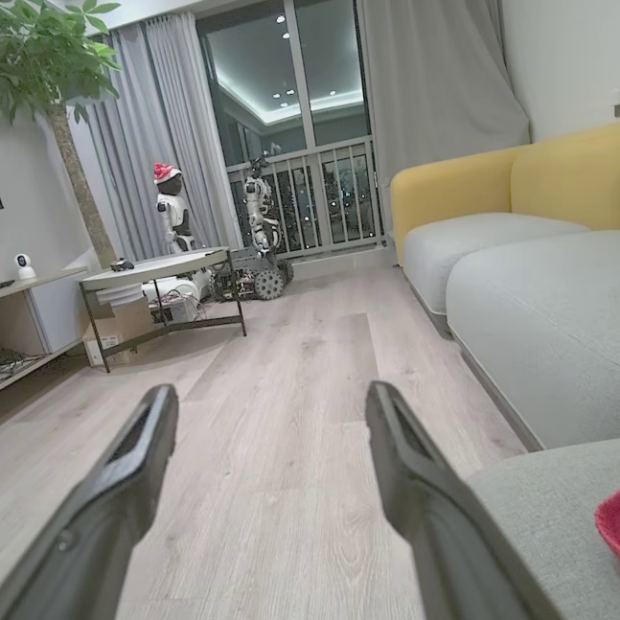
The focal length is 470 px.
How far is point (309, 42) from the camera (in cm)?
365.6
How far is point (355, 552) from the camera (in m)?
0.85
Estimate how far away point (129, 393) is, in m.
1.92
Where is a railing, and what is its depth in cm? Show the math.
Position in the image: (322, 176)
Edges: (315, 149), (332, 250)
Apparent size = √((332 - 315)² + (250 - 149)²) = 102 px
Physical size ≈ 80.5 cm
Distance = focal length · physical size / apparent size = 470 · 80.5 / 102 = 370.9 cm
